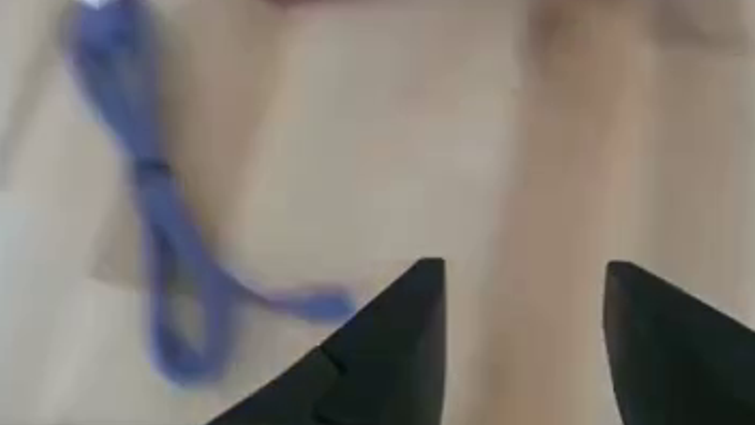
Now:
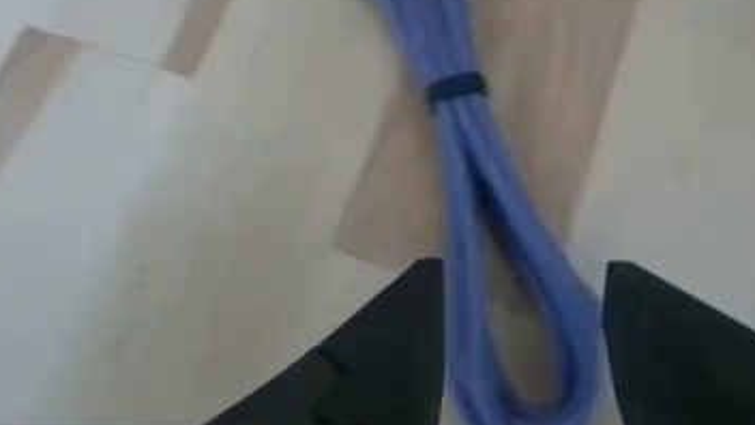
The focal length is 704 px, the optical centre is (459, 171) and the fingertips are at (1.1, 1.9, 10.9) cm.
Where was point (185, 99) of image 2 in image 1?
out of view
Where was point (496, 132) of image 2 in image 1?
[177, 193]
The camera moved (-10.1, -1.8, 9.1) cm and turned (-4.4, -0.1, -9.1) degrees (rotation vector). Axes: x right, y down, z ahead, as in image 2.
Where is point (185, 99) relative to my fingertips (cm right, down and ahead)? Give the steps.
Match in image 1: out of view, so can't triangulate
Depth ≈ 15.9 cm
Right of the camera = (x - centre x) * depth / focal length = (185 - 459) * 15.9 / 704 = -6.2 cm
Down from the camera = (y - centre y) * depth / focal length = (99 - 171) * 15.9 / 704 = -1.6 cm
Offset = (right, down, depth) - fingertips = (-6.2, -1.6, 15.9) - (1.1, 1.9, 10.9) = (-7.3, -3.5, 5.0) cm
Between the fingers? no
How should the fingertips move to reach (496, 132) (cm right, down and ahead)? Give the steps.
Match in image 1: (177, 193)
Lens distortion: small
Corrected for the turn = (177, 193) rotated by (4.4, 0.1, 9.1) degrees = (182, 94)
Disparity in x = 182 - 496 = -314 px
Pixels from centre = 182 - 459 = -277 px
Depth = (focal length * move right - pixels from centre * move ahead) / disparity = (704 * (-10.1) - (-277) * 9.1) / (-314) = (-7110.4 - (-2520.7)) / (-314) = -4589.7 / (-314) = 14.6 cm
Right of the camera = (x - centre x) * depth / focal length = (496 - 459) * 14.6 / 704 = 0.8 cm
Down from the camera = (y - centre y) * depth / focal length = (132 - 171) * 14.6 / 704 = -0.8 cm
Offset = (right, down, depth) - fingertips = (0.8, -0.8, 14.6) - (1.1, 1.9, 10.9) = (-0.3, -2.7, 3.7) cm
Between the fingers? no
